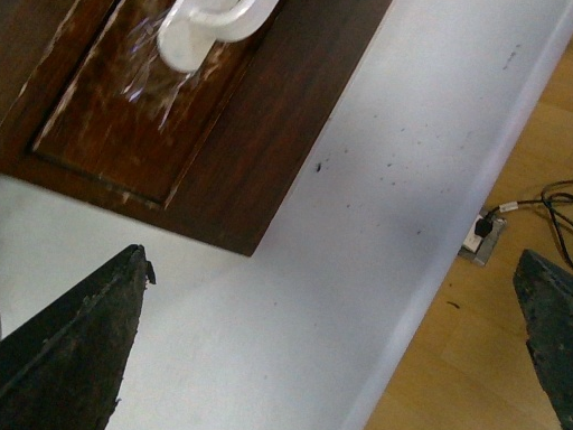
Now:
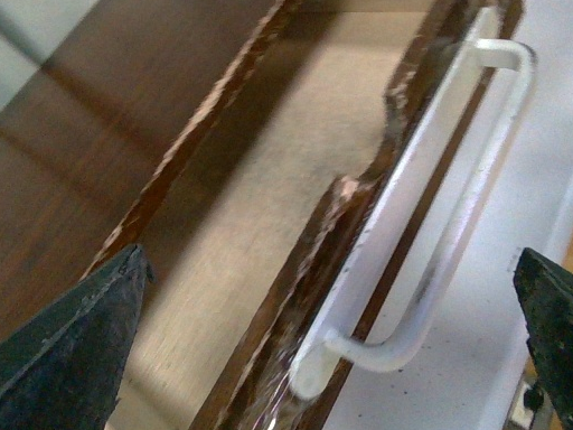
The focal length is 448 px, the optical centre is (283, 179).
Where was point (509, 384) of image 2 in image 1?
[492, 170]
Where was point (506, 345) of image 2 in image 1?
[494, 134]
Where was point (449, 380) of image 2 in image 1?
[436, 167]
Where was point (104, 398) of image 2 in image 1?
on the gripper
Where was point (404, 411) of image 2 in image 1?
[391, 196]
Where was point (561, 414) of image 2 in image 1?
on the gripper
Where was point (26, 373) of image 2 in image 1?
on the gripper
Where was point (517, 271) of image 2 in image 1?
on the gripper
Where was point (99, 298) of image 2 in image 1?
on the gripper
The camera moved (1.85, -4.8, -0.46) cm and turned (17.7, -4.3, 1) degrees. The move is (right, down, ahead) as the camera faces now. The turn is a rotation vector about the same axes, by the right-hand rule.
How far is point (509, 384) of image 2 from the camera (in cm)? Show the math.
Match in image 1: (492, 170)
Lens distortion: small
Corrected for the turn = (492, 170) rotated by (-17.7, 4.3, -1) degrees = (546, 310)
Parallax in y = 310 - 384 = -74 px
Pixels from centre = 310 - 179 = 131 px
Depth = (focal length * move down - pixels from centre * move ahead) / parallax = (448 * (-4.8) - 131 * (-0.46)) / (-74) = (-2150.4 - (-60.26)) / (-74) = -2090.14 / (-74) = 28.2 cm
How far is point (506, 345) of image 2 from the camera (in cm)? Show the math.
Match in image 1: (494, 134)
Lens distortion: small
Corrected for the turn = (494, 134) rotated by (-17.7, 4.3, -1) degrees = (541, 271)
Parallax in y = 271 - 345 = -74 px
Pixels from centre = 271 - 179 = 92 px
Depth = (focal length * move down - pixels from centre * move ahead) / parallax = (448 * (-4.8) - 92 * (-0.46)) / (-74) = (-2150.4 - (-42.32)) / (-74) = -2108.08 / (-74) = 28.5 cm
